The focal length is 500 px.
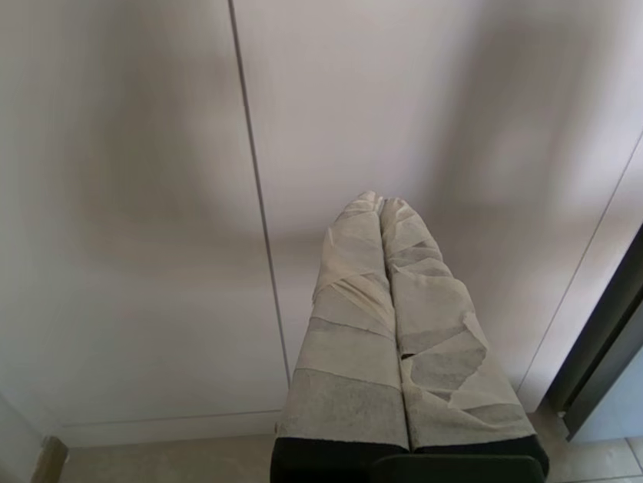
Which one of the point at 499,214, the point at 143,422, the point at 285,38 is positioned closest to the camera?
the point at 285,38

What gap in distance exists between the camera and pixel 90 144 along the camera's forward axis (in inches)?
19.84

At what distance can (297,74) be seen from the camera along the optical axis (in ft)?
1.558

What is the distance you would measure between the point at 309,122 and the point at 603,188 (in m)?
0.385

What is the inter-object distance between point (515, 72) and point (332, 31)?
19.1 cm

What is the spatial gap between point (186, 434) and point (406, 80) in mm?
808

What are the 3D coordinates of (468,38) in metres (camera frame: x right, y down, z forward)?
(0.139, -0.191, 0.465)

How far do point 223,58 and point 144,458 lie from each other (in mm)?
850

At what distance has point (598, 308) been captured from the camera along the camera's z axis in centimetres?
83.0

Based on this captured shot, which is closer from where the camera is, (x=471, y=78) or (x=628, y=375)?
(x=471, y=78)

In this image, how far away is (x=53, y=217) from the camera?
0.562m

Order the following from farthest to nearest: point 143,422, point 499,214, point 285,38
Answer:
point 143,422 → point 499,214 → point 285,38

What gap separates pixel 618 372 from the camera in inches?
31.64

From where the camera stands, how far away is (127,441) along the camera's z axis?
38.11 inches

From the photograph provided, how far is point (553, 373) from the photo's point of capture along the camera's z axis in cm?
94.1

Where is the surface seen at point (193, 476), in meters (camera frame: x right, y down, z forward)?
(-0.248, 0.456, 0.968)

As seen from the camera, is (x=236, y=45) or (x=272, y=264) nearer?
(x=236, y=45)

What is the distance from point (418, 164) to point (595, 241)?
311 mm

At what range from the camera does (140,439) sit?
971 millimetres

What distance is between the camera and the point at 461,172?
57.7 cm

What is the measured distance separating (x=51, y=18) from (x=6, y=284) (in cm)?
36.0

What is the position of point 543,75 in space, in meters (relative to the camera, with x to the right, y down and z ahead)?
(0.226, -0.169, 0.499)
